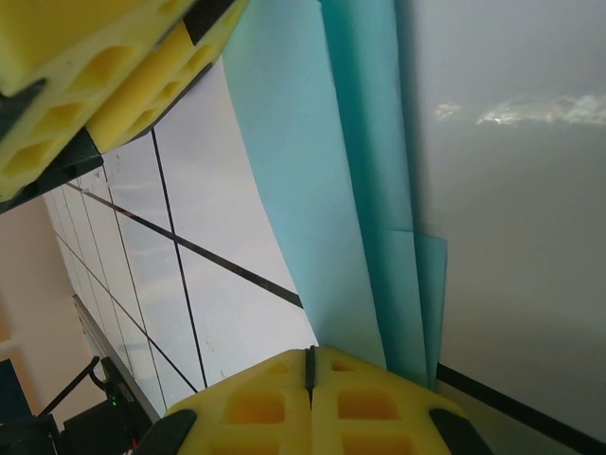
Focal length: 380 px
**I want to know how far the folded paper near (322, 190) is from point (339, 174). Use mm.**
about 7 mm

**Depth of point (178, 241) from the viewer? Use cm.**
about 17.0 cm

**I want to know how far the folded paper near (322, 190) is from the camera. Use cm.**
about 8.2 cm

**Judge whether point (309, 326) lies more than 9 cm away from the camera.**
yep

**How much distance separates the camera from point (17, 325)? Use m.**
about 0.600 m

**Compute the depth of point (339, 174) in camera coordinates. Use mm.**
about 77 mm

